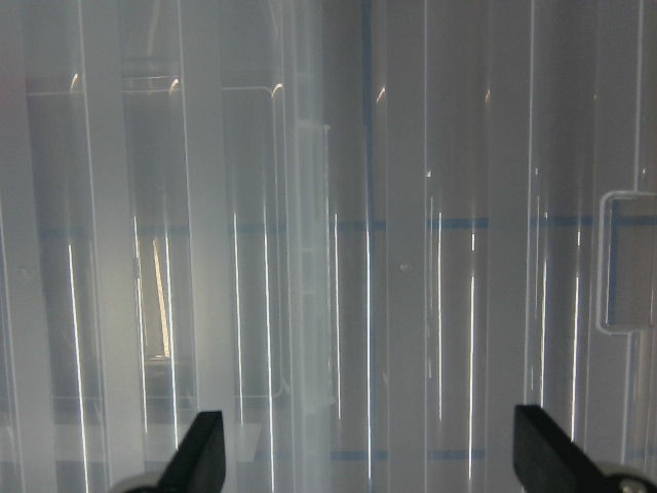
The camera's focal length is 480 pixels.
In camera coordinates, point [420, 164] has a depth of 46.9 centimetres.
Relative to the camera, point [115, 193] sits at a depth of 47.0 centimetres.
A straight line from point [121, 316] to point [65, 394] would be 10.3 centimetres long.
In camera coordinates, point [121, 316] has a depth of 48.2 centimetres.
Along the camera's viewing axis, point [443, 386] is 49.0 centimetres out.
Relative to the camera, point [557, 368] sits at a depth of 48.6 centimetres.
The camera sees point [65, 394] at a depth of 49.0 centimetres.
